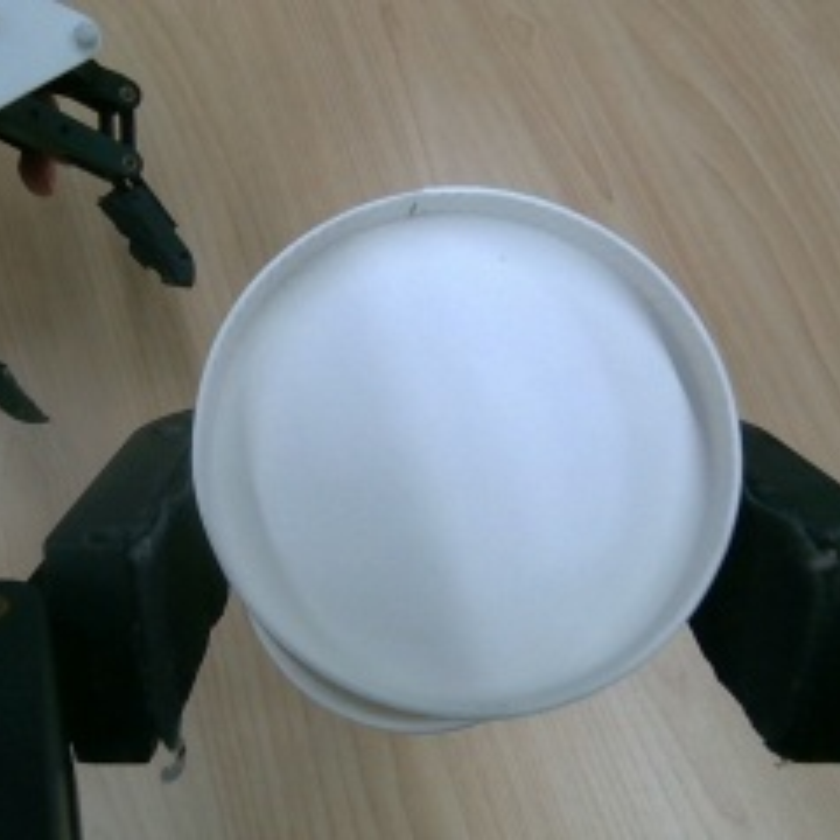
**What's the actual width across the paper cup near (470, 453)?**
5.5 cm

